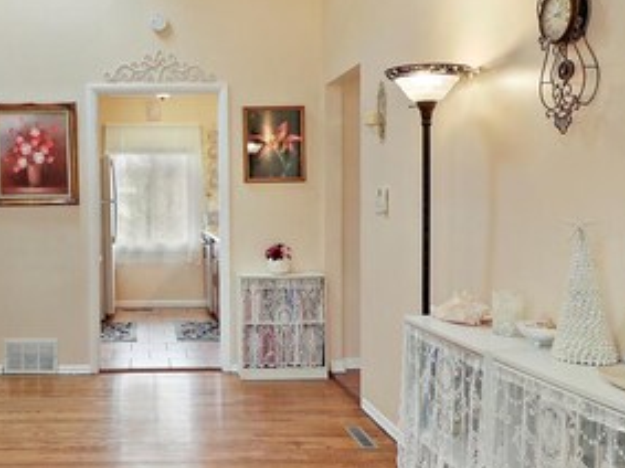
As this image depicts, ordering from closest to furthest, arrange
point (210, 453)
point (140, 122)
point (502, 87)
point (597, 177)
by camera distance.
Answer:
point (597, 177) < point (502, 87) < point (210, 453) < point (140, 122)

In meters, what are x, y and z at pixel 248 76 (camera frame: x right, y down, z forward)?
(-0.52, -1.23, 4.87)

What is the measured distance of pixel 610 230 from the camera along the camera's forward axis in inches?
84.3

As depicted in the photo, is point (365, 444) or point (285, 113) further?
point (285, 113)

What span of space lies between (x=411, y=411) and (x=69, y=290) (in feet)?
9.57

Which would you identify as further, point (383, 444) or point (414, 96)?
point (383, 444)

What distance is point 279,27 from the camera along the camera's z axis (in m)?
4.92

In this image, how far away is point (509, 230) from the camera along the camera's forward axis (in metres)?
2.70

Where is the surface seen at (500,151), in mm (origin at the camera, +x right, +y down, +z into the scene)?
(708, -336, 2740)

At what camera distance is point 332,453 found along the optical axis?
349 centimetres

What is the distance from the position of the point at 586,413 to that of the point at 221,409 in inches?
105

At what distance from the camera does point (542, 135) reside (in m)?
2.46

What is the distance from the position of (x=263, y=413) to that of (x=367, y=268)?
1.13 m

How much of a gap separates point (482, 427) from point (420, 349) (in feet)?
1.67

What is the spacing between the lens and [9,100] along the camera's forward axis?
14.4ft

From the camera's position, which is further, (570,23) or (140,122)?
(140,122)

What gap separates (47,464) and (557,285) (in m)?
2.47

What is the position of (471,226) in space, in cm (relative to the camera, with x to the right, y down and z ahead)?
(65, -4, 298)

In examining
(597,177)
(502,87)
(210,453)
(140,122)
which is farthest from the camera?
(140,122)

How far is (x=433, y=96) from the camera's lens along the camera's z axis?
291 centimetres

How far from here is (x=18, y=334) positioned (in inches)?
178

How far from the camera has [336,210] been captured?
501 cm

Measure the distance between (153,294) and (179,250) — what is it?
64 centimetres
